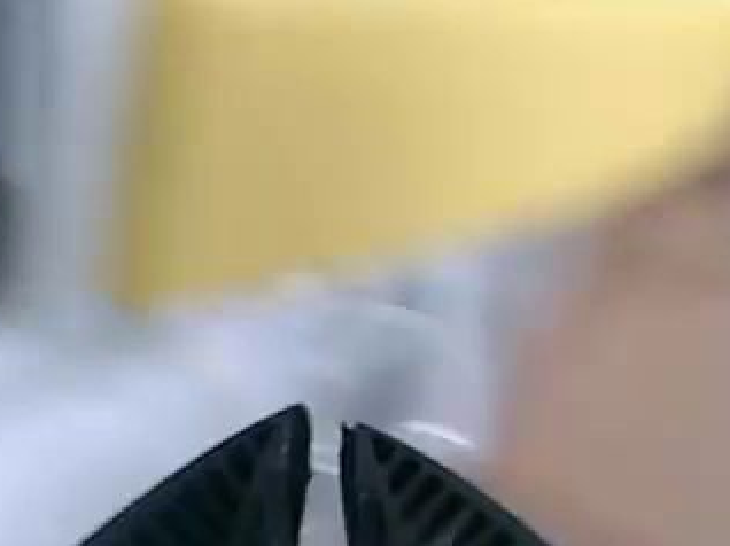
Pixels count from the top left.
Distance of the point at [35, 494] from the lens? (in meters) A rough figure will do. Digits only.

0.24

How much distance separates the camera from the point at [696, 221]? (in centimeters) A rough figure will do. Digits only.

28

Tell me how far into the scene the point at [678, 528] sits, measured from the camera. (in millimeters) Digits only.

225

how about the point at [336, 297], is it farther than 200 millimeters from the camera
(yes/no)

Yes.

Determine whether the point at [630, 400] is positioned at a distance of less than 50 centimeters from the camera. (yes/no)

Yes.

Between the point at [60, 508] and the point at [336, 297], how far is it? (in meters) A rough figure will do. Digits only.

0.09

